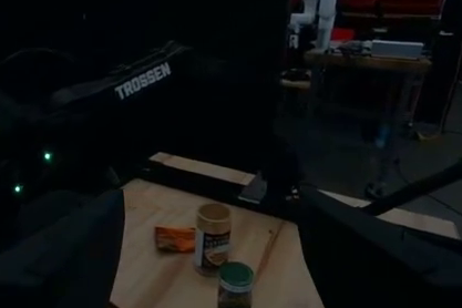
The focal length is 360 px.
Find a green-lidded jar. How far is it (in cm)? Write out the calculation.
Position in the image: (235, 298)
Edge pixels: (218, 300), (251, 302)
Size in the image = √((251 - 218)² + (302 - 300)²) = 33 px
Actual size ≈ 4.2 cm
Distance from the camera = focal length × actual size / size in the image = 360 × 4.2 / 33 = 45.8 cm
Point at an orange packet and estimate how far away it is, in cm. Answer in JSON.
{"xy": [176, 237], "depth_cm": 69.0}
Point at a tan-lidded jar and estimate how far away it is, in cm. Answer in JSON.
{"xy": [213, 237], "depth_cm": 57.7}
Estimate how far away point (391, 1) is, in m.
3.322
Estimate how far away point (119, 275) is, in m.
0.604
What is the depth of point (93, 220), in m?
0.080
